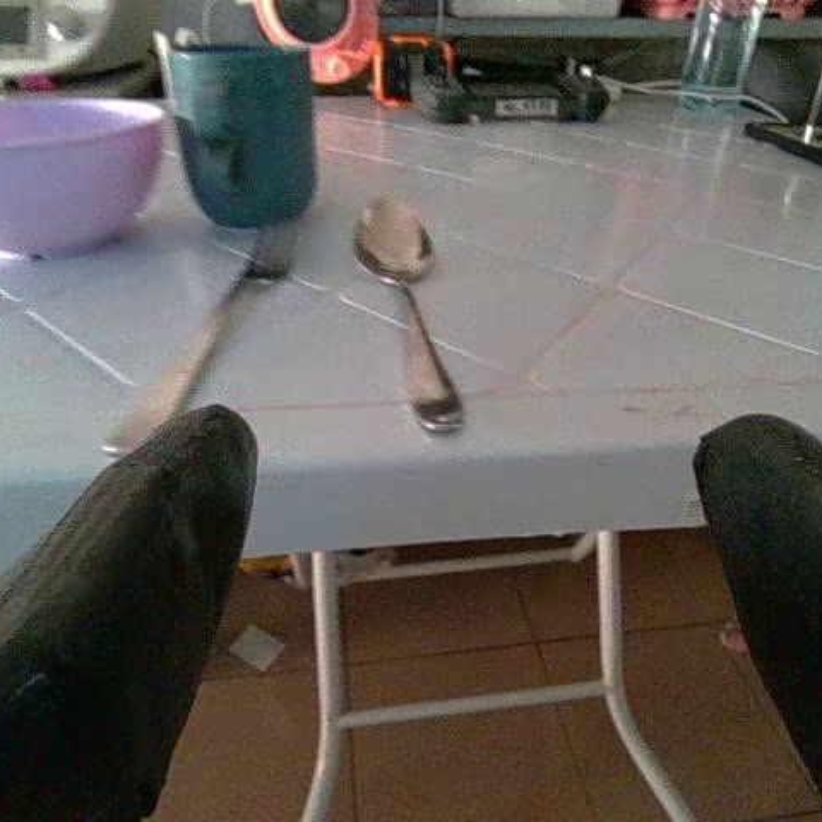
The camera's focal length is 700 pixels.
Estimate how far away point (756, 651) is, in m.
0.086
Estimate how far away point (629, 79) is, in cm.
91.1
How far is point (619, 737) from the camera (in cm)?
87.6
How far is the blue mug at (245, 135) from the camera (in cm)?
36.3
